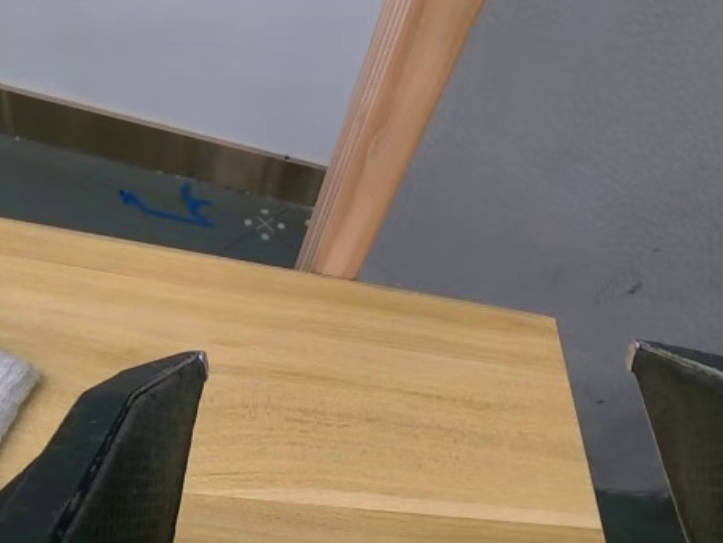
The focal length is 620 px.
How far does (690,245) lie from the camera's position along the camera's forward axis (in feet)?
2.21

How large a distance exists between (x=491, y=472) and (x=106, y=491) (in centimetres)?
17.9

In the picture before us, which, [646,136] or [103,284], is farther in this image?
[646,136]

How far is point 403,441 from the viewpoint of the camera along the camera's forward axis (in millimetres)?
221

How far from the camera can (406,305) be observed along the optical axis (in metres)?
0.26

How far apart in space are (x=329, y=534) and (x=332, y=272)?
12.1cm

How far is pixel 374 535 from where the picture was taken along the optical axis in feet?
0.64

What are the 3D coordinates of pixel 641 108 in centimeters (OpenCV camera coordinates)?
(25.4, -14.8, 56.0)

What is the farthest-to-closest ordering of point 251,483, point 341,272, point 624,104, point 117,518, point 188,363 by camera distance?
point 624,104, point 341,272, point 251,483, point 188,363, point 117,518

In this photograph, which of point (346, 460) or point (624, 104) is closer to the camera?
point (346, 460)

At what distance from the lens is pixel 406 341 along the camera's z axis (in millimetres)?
251

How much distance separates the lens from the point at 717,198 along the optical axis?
2.046 ft

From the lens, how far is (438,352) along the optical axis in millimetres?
251

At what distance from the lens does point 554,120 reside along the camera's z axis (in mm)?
590

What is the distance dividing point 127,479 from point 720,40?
59.5 centimetres

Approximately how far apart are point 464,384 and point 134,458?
7.30 inches

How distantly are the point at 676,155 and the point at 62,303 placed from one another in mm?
565

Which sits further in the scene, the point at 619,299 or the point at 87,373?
the point at 619,299

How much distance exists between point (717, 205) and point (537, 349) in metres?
0.48

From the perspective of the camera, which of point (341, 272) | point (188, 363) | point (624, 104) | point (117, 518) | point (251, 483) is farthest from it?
point (624, 104)

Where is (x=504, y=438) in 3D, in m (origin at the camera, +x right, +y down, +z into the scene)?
(0.055, 0.064, 0.233)

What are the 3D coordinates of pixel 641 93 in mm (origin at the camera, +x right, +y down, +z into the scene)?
(250, -158, 550)

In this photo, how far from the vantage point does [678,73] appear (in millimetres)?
537
